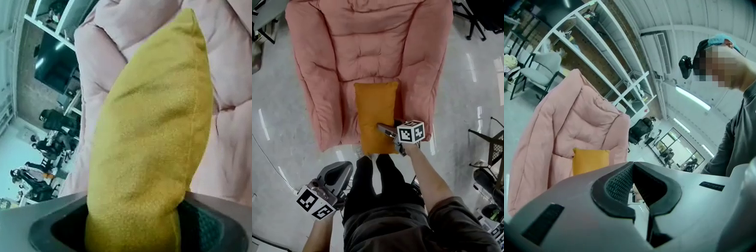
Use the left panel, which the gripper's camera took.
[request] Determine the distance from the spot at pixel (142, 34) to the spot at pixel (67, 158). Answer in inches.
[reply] It's about 163.8 inches.
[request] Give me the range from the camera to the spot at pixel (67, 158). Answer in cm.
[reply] About 381.1 centimetres.
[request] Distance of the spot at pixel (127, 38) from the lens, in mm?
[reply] Estimated at 362 millimetres.
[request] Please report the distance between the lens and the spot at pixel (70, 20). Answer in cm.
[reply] Roughly 138.8 centimetres.
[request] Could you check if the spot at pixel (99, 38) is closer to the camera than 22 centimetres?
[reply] no
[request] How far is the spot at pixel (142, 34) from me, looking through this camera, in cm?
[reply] 33.5 centimetres, roughly.
